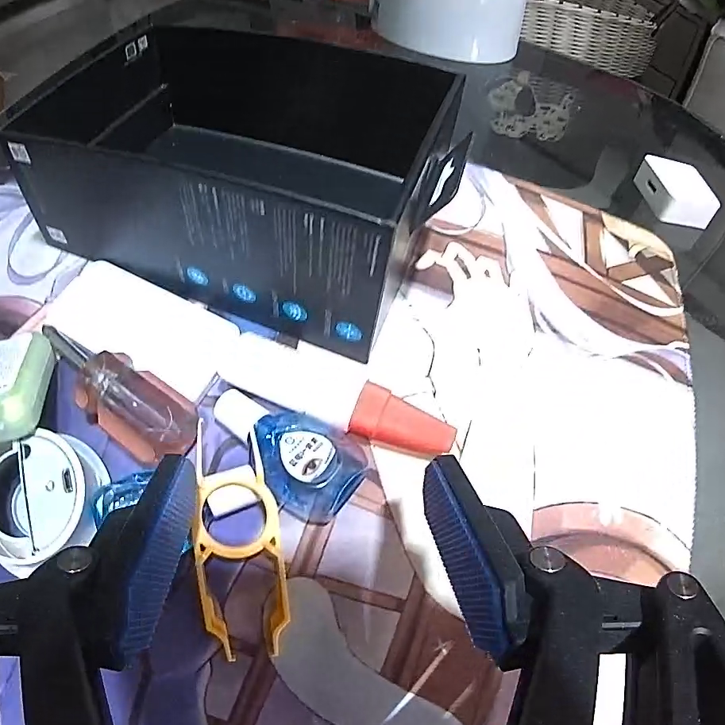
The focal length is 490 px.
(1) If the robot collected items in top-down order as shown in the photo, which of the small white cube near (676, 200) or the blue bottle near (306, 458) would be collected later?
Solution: the blue bottle
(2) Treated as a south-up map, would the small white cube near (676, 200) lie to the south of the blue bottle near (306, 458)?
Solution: yes
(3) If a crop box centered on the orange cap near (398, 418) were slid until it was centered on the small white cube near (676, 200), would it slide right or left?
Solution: right
